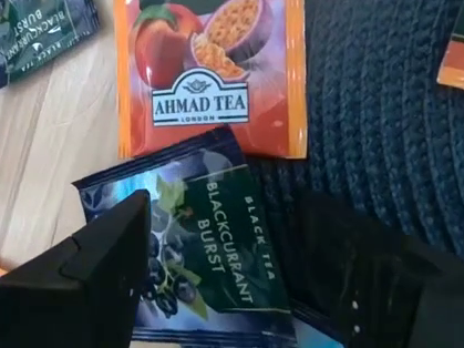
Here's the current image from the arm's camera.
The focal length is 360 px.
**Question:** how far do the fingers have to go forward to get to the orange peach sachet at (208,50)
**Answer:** Around 2.0 cm.

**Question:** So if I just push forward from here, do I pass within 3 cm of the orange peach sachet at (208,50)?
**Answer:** No.

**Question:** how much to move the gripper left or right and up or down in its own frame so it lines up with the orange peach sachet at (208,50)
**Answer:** 0.5 cm to the left; 4.5 cm up.

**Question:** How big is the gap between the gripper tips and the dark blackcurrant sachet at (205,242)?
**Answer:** Around 1.1 cm.

